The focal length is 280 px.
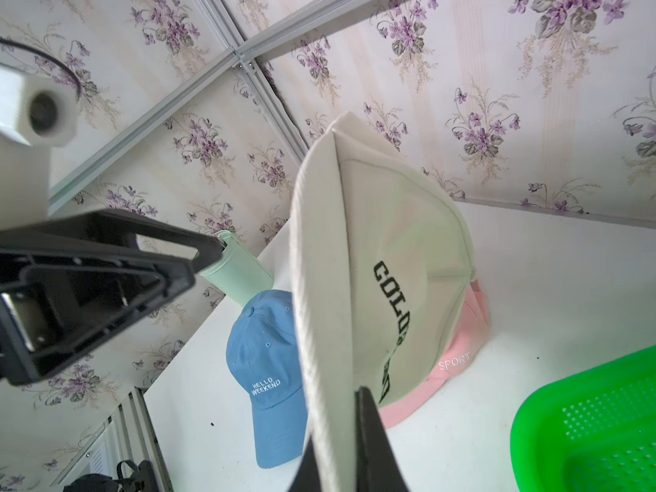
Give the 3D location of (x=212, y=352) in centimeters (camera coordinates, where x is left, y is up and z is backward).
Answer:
(26.7, -23.1, -66.0)

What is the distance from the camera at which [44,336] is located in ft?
0.468

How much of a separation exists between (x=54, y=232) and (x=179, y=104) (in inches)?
22.76

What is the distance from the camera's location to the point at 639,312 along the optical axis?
0.320 meters

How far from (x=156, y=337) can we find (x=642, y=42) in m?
1.007

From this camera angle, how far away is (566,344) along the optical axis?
338 millimetres

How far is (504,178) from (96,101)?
2.646 ft

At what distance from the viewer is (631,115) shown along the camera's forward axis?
1.084ft

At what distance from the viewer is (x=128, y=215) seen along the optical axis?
0.194 metres

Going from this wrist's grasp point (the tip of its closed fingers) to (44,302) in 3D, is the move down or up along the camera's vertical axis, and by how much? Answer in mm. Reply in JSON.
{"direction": "up", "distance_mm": 25}

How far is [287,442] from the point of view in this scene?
1.353 feet

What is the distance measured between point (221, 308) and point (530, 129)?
759 mm

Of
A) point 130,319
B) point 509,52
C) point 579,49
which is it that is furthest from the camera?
point 509,52

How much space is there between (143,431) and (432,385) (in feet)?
2.025

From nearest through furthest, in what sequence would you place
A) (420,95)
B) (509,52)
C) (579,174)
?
(509,52) < (579,174) < (420,95)

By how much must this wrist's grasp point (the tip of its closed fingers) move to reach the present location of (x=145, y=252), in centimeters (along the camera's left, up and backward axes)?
(10.1, 4.7, -5.5)

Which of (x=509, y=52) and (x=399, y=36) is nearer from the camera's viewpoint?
(x=509, y=52)

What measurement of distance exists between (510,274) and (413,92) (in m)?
0.347

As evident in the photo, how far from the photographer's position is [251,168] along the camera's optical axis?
31.61 inches

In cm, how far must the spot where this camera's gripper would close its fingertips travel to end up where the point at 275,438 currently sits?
40.5

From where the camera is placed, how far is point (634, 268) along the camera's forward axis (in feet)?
1.143

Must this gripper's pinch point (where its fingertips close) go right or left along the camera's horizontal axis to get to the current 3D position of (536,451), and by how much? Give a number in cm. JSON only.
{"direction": "right", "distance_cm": 18.1}

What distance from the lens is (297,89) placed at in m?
0.717

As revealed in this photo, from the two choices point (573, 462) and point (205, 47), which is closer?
point (573, 462)

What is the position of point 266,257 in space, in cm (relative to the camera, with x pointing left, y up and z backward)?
(17.0, -2.9, -78.5)

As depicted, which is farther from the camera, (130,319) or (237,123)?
(237,123)

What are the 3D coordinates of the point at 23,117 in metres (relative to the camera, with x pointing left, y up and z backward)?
(0.150, 0.059, -0.145)
